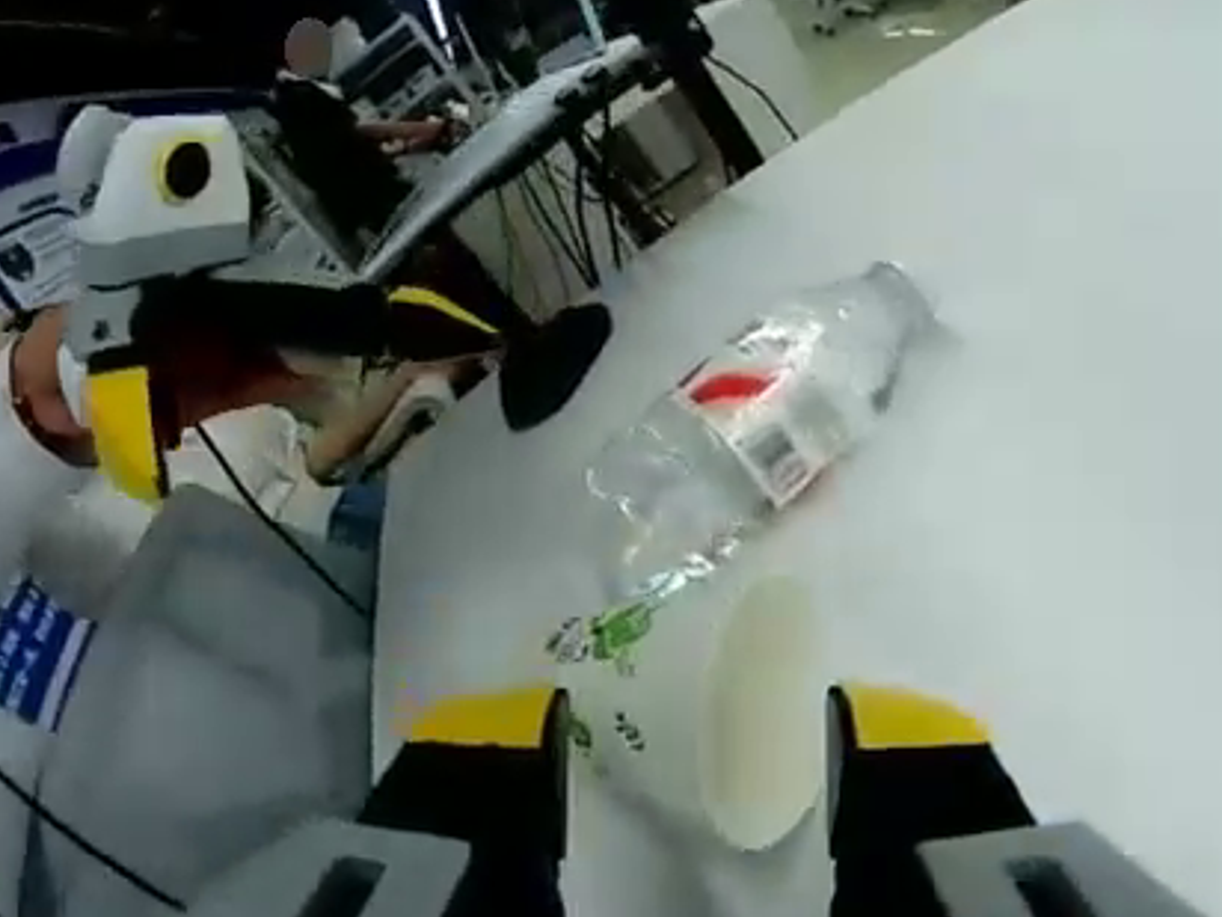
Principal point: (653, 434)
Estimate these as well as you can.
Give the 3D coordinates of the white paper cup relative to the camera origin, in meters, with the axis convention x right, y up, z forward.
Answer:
(0.002, -0.064, 0.129)
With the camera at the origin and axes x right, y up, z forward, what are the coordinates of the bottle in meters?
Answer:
(0.036, 0.003, 0.208)
